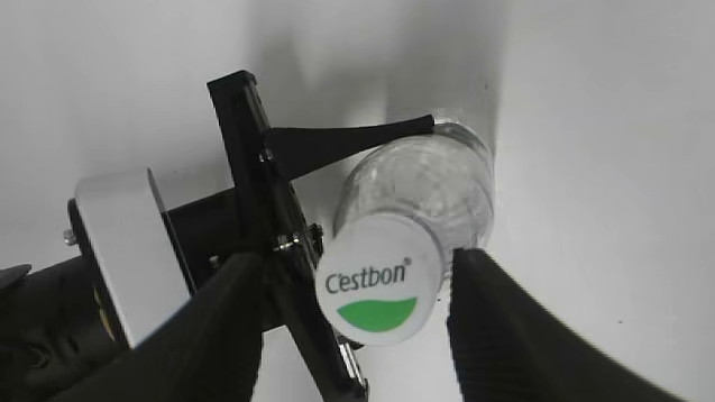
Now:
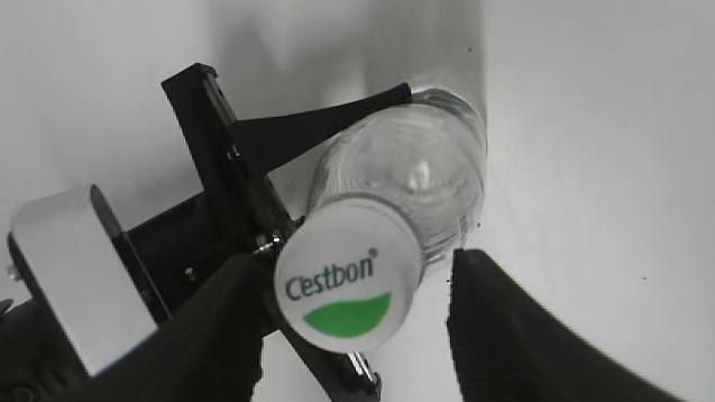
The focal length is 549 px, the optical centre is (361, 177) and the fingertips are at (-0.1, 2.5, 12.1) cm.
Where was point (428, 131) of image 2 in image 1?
[449, 161]
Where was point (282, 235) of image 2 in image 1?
[301, 237]
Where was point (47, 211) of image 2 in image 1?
[109, 185]
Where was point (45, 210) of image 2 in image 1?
[107, 184]
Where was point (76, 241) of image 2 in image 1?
[133, 216]
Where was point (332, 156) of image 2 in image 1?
[364, 173]
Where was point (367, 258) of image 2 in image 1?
[401, 265]
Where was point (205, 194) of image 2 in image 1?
[236, 191]
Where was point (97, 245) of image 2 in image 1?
[150, 221]
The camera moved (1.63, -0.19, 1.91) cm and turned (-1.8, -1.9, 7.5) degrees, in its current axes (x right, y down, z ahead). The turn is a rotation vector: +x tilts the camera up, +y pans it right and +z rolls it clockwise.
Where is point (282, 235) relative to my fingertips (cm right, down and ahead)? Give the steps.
Match in image 1: (301, 237)
Lens distortion: small
With the camera's turn undone = (301, 237) rotated by (1.8, 1.9, -7.5) degrees = (327, 226)
Disparity in x = 327 − 282 = 45 px
Pixels from centre = 327 − 361 = -34 px
Depth = (focal length × move right − pixels from centre × move ahead) ÷ disparity = (549 × 1.63 − (-34) × 1.91) ÷ 45 = (894.87 − (-64.94)) ÷ 45 = 959.81 ÷ 45 = 21.3 cm
Right of the camera = (x − centre x) × depth ÷ focal length = (282 − 361) × 21.3 ÷ 549 = -3.1 cm
Down from the camera = (y − centre y) × depth ÷ focal length = (235 − 177) × 21.3 ÷ 549 = 2.3 cm
Offset = (right, down, depth) − fingertips = (-3.1, 2.3, 21.3) − (-0.1, 2.5, 12.1) = (-3.0, -0.2, 9.2) cm
Between the fingers? no
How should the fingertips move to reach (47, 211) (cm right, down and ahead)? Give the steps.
Match in image 1: (109, 185)
Lens distortion: small
With the camera's turn undone = (109, 185) rotated by (1.8, 1.9, -7.5) degrees = (133, 199)
Disparity in x = 133 − 47 = 86 px
Pixels from centre = 133 − 361 = -228 px
Depth = (focal length × move right − pixels from centre × move ahead) ÷ disparity = (549 × 1.63 − (-228) × 1.91) ÷ 86 = (894.87 − (-435.48)) ÷ 86 = 1330.35 ÷ 86 = 15.5 cm
Right of the camera = (x − centre x) × depth ÷ focal length = (47 − 361) × 15.5 ÷ 549 = -8.9 cm
Down from the camera = (y − centre y) × depth ÷ focal length = (211 − 177) × 15.5 ÷ 549 = 1.0 cm
Offset = (right, down, depth) − fingertips = (-8.9, 1.0, 15.5) − (-0.1, 2.5, 12.1) = (-8.8, -1.5, 3.4) cm
Between the fingers? no
